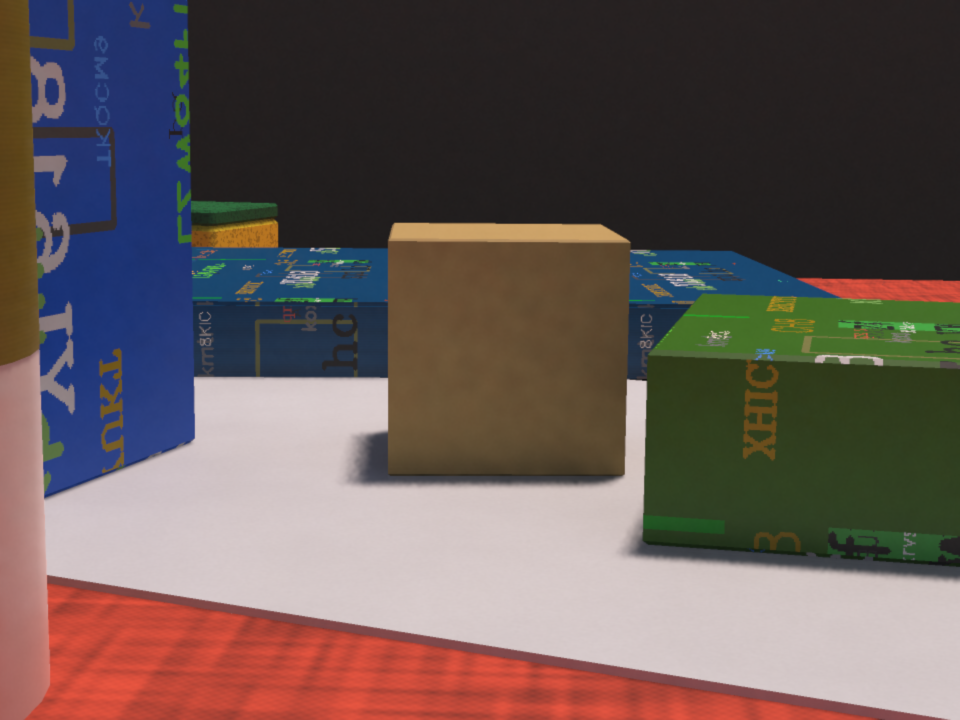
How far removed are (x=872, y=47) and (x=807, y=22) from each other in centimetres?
3.9

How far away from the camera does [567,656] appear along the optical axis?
19.1 cm

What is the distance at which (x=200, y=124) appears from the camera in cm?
90.1

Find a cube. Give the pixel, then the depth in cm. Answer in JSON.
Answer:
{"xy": [507, 349], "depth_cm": 28.3}

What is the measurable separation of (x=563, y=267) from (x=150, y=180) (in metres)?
0.080

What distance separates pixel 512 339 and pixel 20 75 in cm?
13.2

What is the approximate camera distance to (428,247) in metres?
0.280

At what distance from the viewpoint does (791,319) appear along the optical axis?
275mm

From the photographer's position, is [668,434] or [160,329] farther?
[160,329]

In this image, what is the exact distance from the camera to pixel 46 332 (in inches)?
10.38

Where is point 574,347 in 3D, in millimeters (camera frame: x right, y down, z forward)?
(17, -2, 284)

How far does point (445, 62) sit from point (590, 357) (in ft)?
2.056

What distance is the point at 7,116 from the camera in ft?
0.536

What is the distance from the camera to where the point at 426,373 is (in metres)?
0.284

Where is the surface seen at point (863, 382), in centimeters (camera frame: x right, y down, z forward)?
(5.7, 0.3, 23.0)

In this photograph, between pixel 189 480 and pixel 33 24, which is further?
pixel 189 480

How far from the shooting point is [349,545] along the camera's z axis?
240 mm
